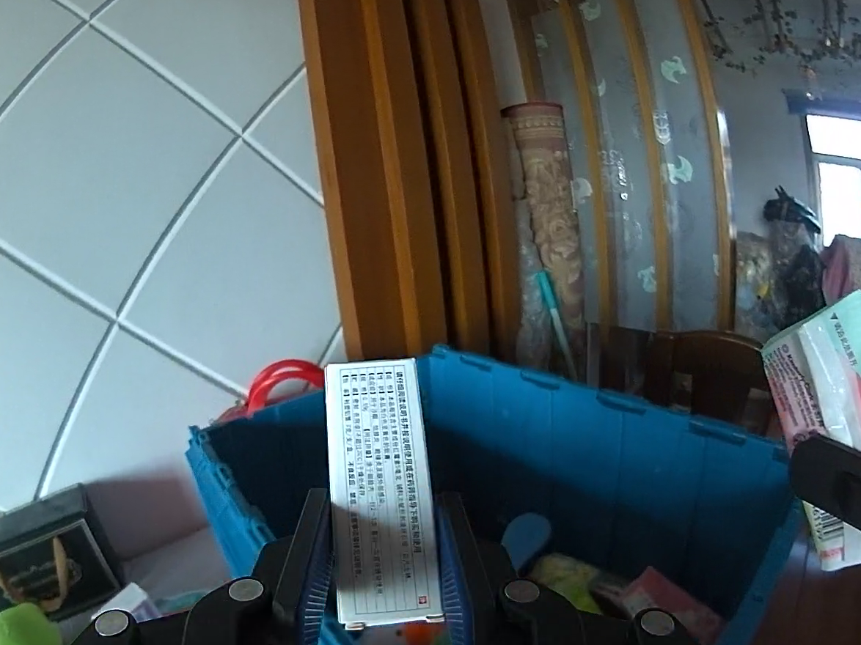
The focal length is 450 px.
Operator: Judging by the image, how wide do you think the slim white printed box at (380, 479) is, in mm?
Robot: I'd estimate 26 mm.
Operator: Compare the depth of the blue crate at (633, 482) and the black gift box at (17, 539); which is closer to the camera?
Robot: Should be the blue crate.
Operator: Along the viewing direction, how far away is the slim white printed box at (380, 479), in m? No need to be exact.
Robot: The slim white printed box at (380, 479) sits about 0.11 m away.
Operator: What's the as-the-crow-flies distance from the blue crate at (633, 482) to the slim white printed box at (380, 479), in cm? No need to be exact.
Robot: About 44 cm.
